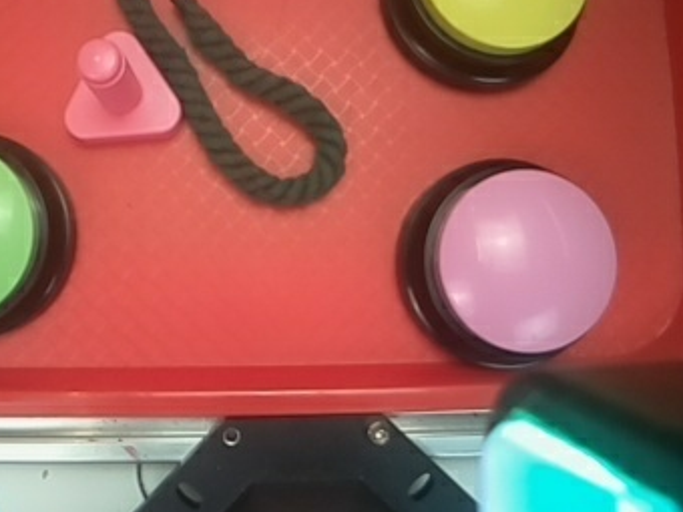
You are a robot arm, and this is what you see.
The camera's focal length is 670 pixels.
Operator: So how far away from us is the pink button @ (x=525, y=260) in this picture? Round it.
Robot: 27 cm
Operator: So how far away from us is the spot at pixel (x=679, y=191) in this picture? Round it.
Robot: 31 cm
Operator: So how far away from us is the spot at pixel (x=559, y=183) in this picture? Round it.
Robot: 27 cm
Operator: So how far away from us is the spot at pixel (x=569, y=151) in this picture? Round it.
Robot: 31 cm
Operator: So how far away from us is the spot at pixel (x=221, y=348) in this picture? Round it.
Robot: 28 cm
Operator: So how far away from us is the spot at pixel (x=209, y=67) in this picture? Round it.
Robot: 28 cm
